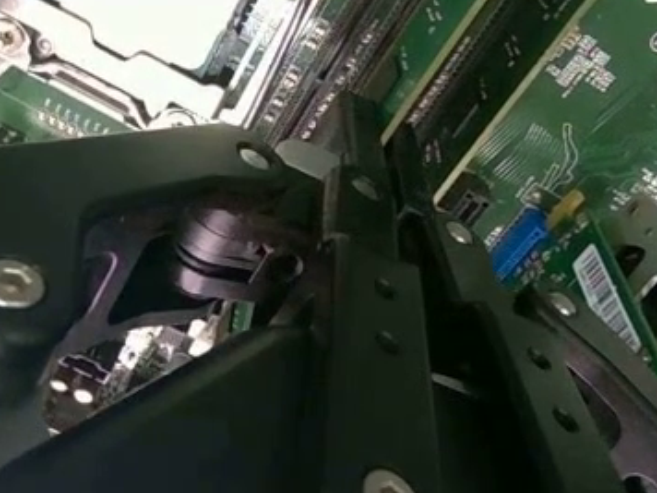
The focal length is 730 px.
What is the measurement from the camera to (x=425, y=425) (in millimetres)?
75

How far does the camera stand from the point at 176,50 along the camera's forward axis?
0.547ft

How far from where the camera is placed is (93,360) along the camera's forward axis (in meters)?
0.221

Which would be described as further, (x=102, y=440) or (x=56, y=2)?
(x=56, y=2)

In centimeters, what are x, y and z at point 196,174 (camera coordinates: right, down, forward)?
(-1.8, -1.0, 10.1)

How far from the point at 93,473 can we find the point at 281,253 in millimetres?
58

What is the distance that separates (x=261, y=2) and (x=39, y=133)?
72 millimetres

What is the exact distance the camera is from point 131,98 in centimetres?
17.6

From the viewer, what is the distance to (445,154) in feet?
0.524

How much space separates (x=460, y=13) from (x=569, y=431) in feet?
0.304

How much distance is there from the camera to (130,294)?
102mm

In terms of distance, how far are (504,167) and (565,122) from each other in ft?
0.061

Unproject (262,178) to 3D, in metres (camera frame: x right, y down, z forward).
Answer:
(-0.010, -0.010, 0.111)

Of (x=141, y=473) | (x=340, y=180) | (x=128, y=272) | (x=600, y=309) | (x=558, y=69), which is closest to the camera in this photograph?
(x=141, y=473)

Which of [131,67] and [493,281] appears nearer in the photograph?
[493,281]

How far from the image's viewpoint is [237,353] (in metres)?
0.082

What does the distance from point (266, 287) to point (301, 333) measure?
2.7 centimetres

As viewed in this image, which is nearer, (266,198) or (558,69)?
(266,198)

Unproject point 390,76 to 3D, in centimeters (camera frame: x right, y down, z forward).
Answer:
(1.4, -3.9, 16.5)

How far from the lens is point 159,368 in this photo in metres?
0.234

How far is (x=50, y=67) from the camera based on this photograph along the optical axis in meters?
0.173

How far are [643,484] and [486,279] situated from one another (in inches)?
1.38

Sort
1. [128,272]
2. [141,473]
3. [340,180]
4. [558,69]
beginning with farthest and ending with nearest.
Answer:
[558,69] → [340,180] → [128,272] → [141,473]
